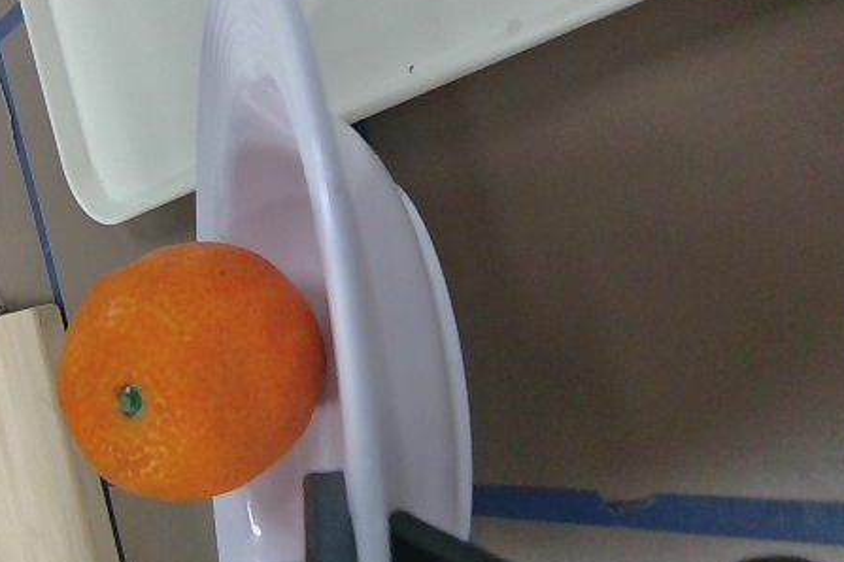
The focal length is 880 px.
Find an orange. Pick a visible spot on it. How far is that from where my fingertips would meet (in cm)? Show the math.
Where the fingertips would meet: pixel (361, 529), depth ≈ 16.0 cm
Orange: pixel (193, 363), depth ≈ 20.3 cm
Forward = object depth − fingertip depth = 20.3 − 16.0 = 4.3 cm
Right of the fingertips ≈ -3.6 cm
Down from the fingertips ≈ -2.3 cm
Straight-line distance = √(forward² + right² + down²) = √(4.3² + (-3.6)² + (-2.3)²) = 6.1 cm
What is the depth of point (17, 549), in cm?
51.6
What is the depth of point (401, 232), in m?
0.216
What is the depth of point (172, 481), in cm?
20.6
